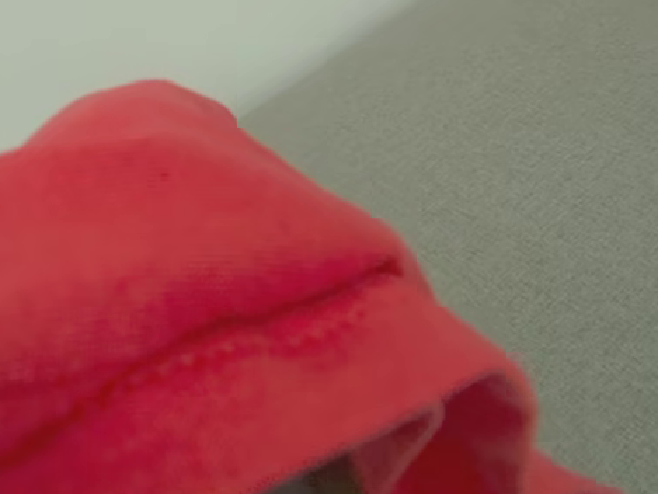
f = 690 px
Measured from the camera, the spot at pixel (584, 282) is 35 centimeters away.
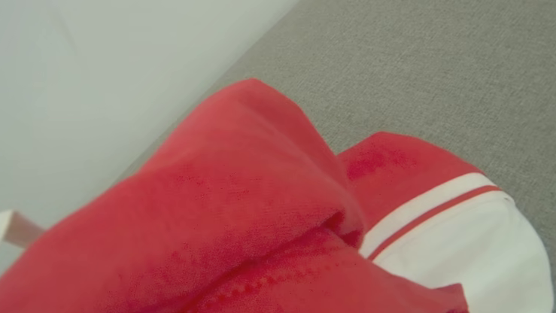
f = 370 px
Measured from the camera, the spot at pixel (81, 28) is 35 centimeters away.
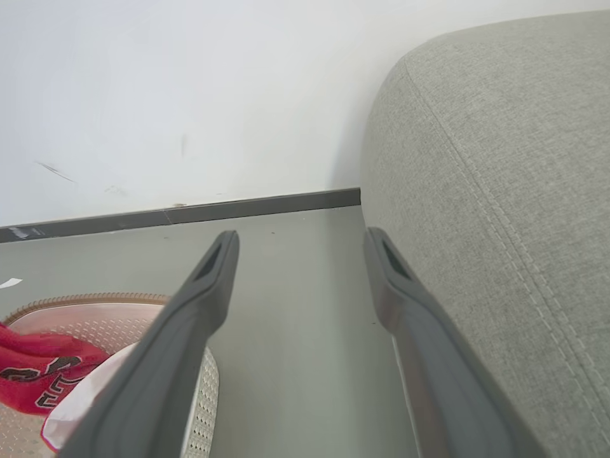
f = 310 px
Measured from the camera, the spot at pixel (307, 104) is 45 centimeters away.
